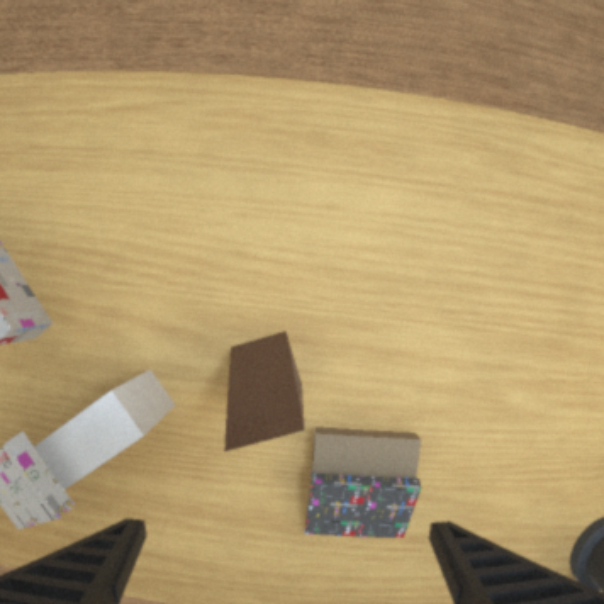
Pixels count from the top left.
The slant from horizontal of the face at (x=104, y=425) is 0°.
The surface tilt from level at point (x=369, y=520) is 28°.
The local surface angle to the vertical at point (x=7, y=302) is 0°.
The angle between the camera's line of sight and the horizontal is 89°.
